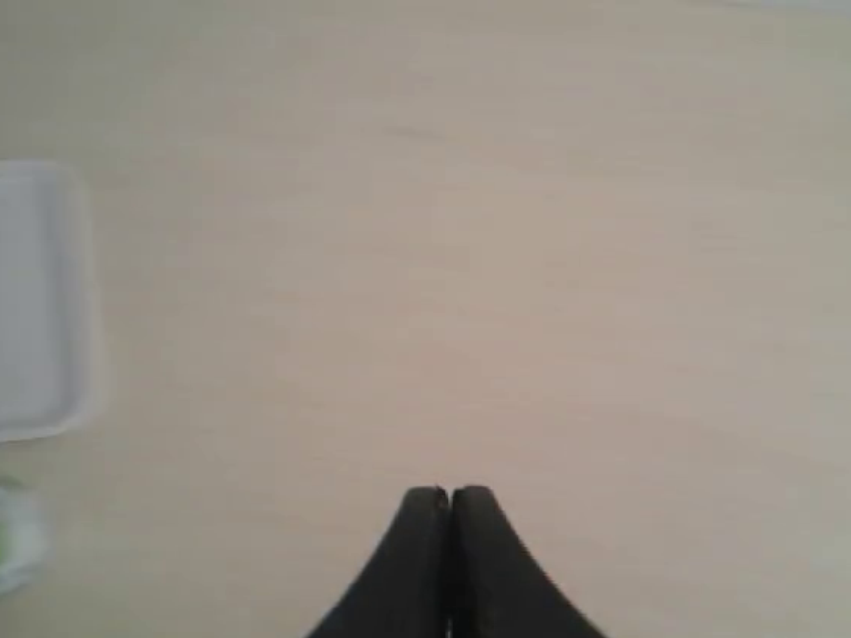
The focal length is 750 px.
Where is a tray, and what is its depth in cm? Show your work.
Location: (12, 303)
Edge pixels: (27, 161), (27, 438)
Size in the image = 438 - 161 = 277 px
Actual size ≈ 19.3 cm
Depth = focal length × actual size / size in the image = 750 × 19.3 / 277 = 52.3 cm
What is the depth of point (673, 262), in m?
0.514
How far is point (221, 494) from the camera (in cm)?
45.6
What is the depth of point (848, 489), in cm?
46.4
